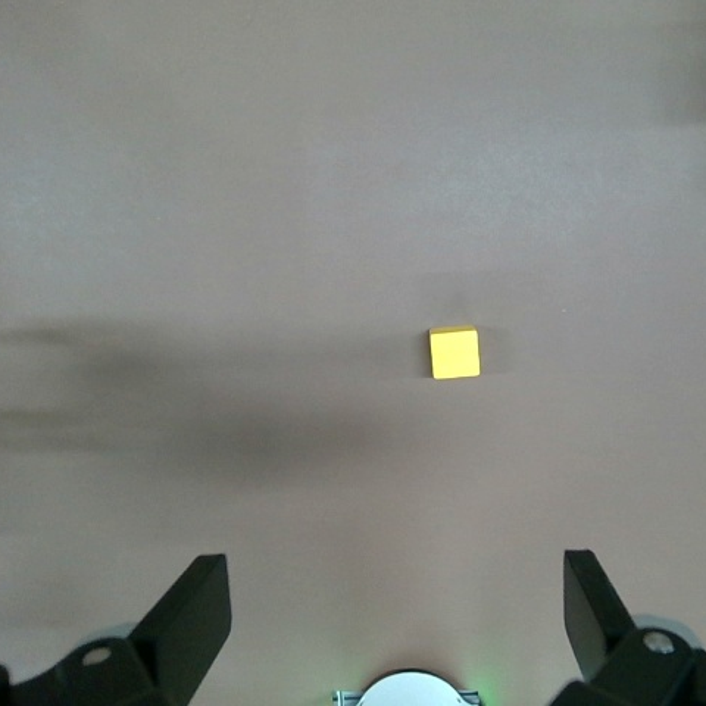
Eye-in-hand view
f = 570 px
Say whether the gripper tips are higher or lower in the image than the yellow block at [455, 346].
lower

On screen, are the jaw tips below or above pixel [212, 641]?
above

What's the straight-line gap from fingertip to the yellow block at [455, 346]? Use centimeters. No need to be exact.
44

